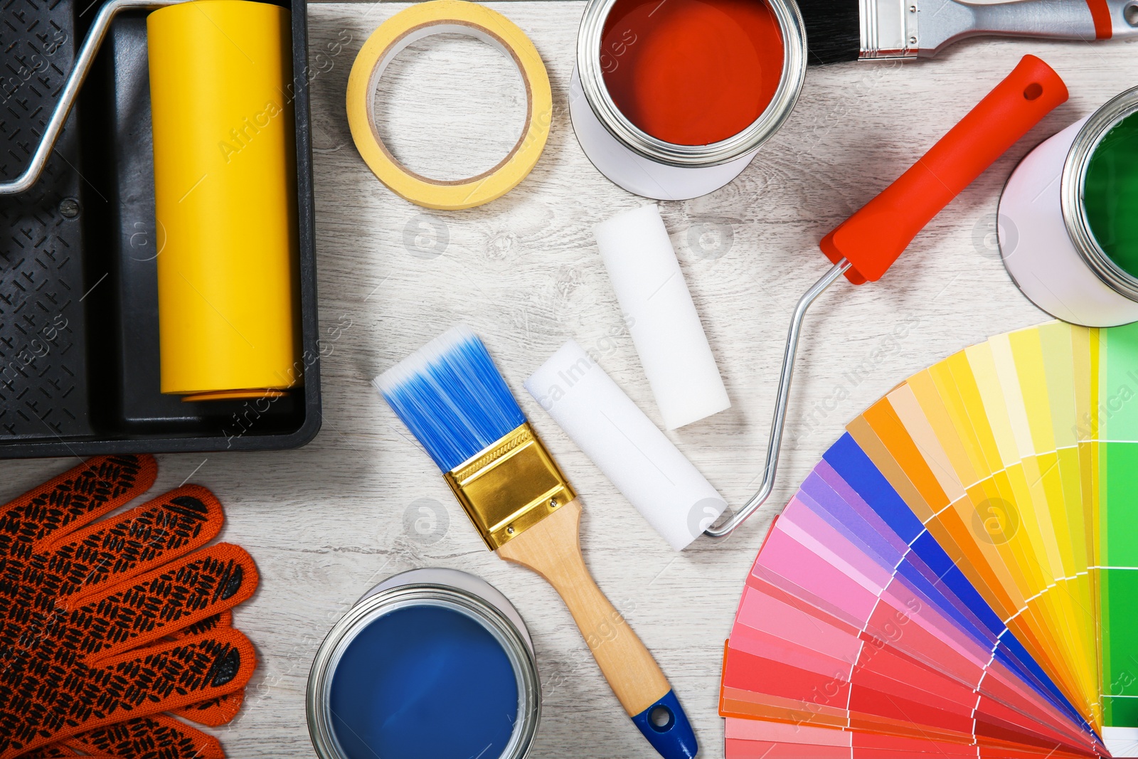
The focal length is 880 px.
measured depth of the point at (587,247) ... 42 centimeters.
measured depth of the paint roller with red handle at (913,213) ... 40 centimeters.
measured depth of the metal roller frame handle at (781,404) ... 41 centimeters.
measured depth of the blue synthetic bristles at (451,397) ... 41 centimeters.
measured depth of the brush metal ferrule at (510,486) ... 41 centimeters.
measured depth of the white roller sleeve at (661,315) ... 40 centimeters.
